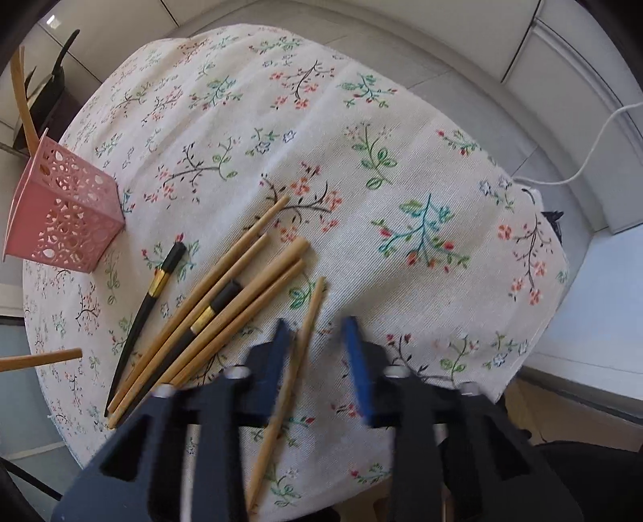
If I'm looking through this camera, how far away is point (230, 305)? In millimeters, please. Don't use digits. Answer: One hundred twenty-nine millimetres
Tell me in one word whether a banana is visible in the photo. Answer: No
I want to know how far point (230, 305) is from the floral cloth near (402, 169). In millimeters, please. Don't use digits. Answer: One hundred twenty-five millimetres
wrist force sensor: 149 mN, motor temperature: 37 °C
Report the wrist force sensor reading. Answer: The wrist force sensor reads 149 mN.
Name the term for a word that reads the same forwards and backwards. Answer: A word that reads the same in both directions is called a palindrome.
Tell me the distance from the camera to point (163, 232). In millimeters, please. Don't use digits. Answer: One hundred forty-seven millimetres
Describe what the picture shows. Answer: Wooden and black sticks lie on a floral cloth beside a pink perforated basket, with a dark gripper reaching in from the bottom of the view.
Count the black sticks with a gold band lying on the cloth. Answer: There are two black sticks with a gold band.
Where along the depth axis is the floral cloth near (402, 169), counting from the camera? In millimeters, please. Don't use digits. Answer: One hundred thirty-one millimetres
